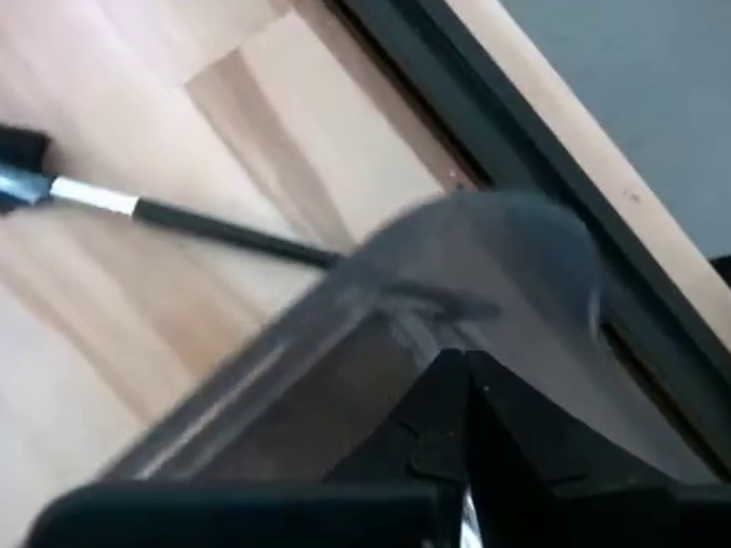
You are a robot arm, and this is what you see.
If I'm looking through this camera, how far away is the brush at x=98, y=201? roughly 5.9 inches
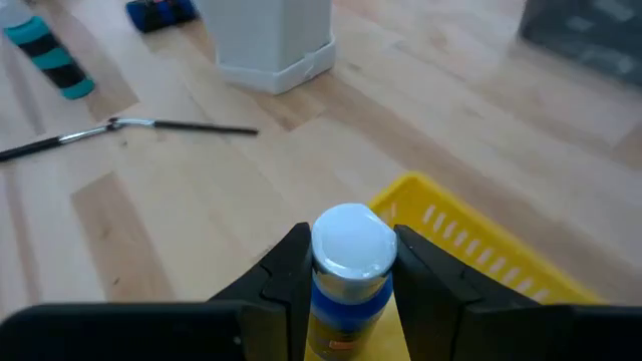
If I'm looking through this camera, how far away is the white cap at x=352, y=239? roughly 3.8 inches
